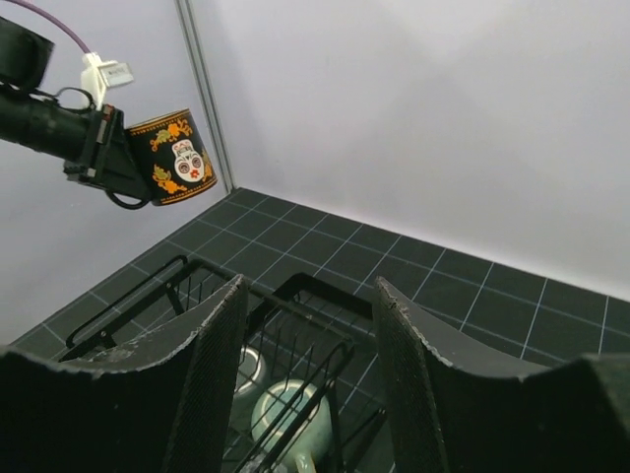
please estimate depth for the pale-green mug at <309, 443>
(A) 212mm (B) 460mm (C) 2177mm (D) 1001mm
B
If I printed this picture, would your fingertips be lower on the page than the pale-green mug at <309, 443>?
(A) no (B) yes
A
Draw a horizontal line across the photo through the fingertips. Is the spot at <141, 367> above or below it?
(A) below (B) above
A
